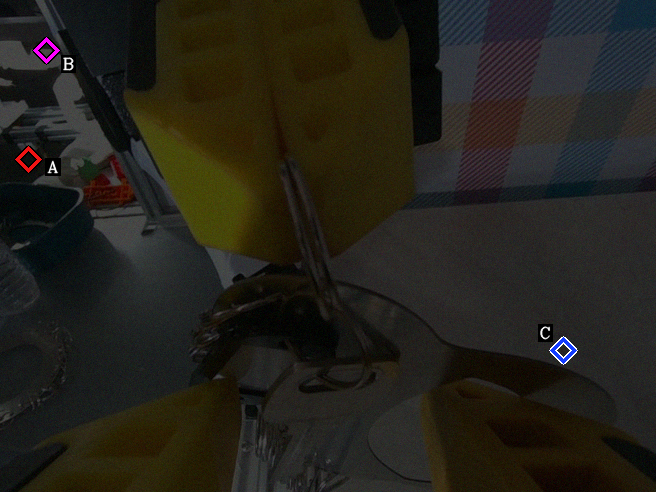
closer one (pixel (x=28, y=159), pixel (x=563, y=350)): Pixel (x=563, y=350)
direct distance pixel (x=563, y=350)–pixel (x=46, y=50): 118.2 centimeters
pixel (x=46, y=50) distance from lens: 91.9 centimeters
